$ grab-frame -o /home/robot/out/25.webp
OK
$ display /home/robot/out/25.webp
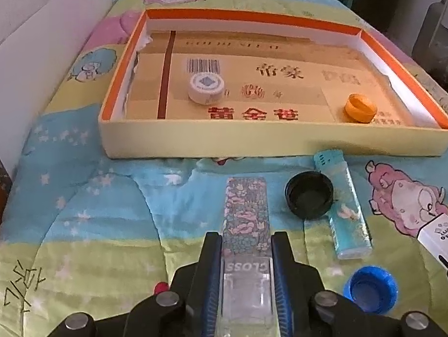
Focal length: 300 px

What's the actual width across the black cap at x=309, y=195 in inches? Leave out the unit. 1.2
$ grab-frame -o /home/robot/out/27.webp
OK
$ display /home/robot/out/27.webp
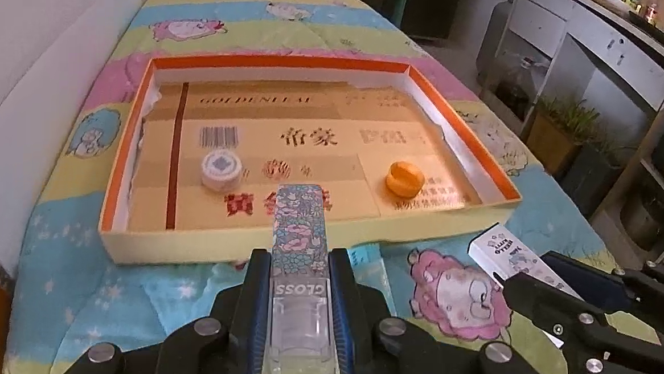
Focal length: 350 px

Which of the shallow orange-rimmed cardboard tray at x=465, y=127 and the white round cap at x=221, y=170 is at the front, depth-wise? white round cap
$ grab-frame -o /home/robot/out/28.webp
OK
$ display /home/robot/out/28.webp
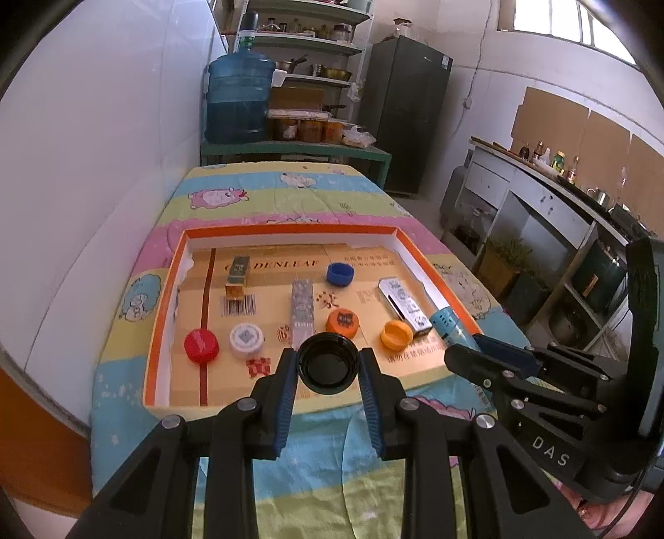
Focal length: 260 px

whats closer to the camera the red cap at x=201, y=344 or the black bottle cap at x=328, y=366 black bottle cap
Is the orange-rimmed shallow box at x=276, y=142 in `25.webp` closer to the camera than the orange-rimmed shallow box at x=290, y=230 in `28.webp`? yep
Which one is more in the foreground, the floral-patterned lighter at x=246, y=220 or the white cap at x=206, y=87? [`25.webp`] floral-patterned lighter
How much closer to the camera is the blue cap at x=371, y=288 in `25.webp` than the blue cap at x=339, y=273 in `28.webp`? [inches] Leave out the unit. 5.3
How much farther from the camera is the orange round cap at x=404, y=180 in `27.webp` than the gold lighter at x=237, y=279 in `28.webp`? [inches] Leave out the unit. 1.7
